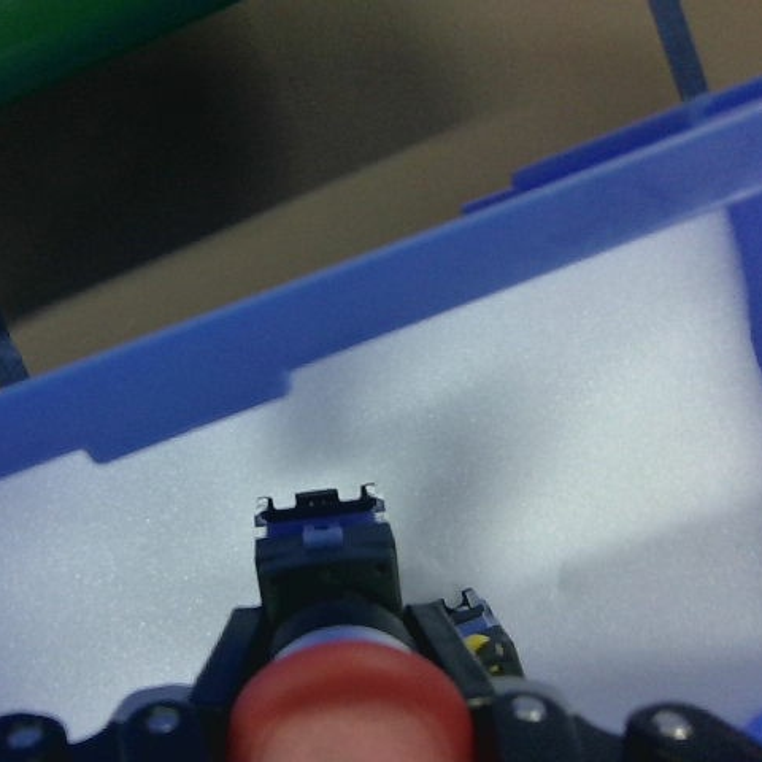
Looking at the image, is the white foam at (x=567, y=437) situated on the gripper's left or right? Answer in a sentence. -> I'd say right.
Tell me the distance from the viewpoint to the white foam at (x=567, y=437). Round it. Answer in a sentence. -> The depth is 23 cm.
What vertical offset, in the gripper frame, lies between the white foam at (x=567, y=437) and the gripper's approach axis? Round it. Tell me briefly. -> Estimate: 3 cm up.
